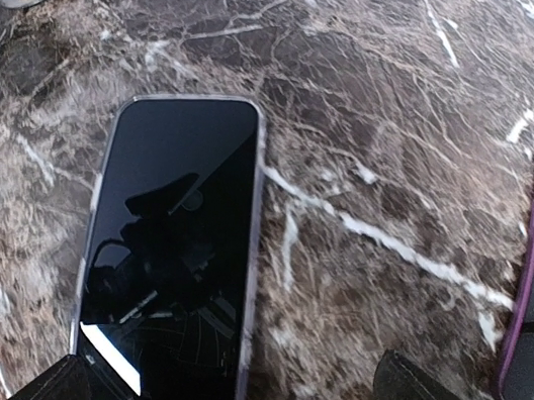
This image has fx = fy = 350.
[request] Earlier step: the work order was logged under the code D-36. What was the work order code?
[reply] The work order code was D-36.
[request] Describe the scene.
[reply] A phone with a glossy black screen lies on a brown and grey marbled surface with white veins. Part of a dark object with a purple edge shows at the right, and dark gripper tips appear along the bottom.
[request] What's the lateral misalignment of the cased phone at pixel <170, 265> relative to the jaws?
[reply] left: 2.5 cm
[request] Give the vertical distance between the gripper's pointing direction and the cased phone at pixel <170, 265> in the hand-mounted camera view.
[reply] up: 0.5 cm
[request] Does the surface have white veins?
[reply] Yes, it does.
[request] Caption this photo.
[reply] A phone with a dark, reflective screen lies on a brown marbled surface.
